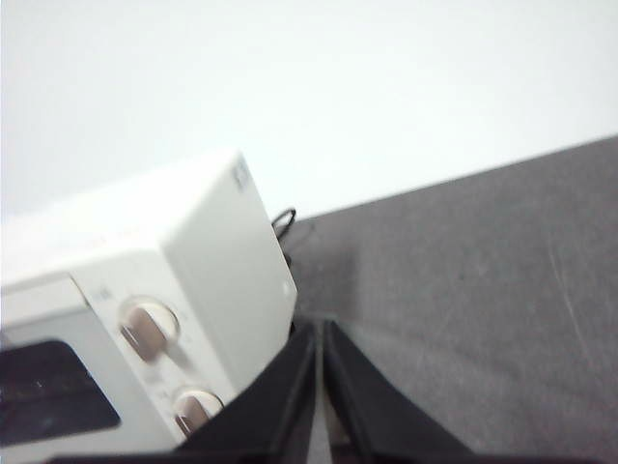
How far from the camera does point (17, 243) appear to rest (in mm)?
354

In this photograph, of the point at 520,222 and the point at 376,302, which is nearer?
the point at 376,302

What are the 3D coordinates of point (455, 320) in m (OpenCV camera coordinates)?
(0.136, 0.088, 0.429)

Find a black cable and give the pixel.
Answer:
(282,225)

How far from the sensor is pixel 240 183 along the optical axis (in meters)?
0.406

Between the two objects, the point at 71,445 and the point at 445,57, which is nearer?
the point at 71,445

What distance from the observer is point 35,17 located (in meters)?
0.660

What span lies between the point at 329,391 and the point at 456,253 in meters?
0.462

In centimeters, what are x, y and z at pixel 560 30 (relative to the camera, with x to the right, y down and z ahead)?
(34.7, -28.5, 62.2)

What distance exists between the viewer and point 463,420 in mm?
327

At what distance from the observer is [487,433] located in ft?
1.025

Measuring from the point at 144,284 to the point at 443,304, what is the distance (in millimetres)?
308

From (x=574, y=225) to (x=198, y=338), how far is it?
448mm

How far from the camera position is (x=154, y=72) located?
684 mm

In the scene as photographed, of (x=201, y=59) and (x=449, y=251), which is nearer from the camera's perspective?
(x=449, y=251)

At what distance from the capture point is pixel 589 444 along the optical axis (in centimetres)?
28.3

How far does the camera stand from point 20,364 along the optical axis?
31.1 cm

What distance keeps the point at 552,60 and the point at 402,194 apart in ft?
0.968
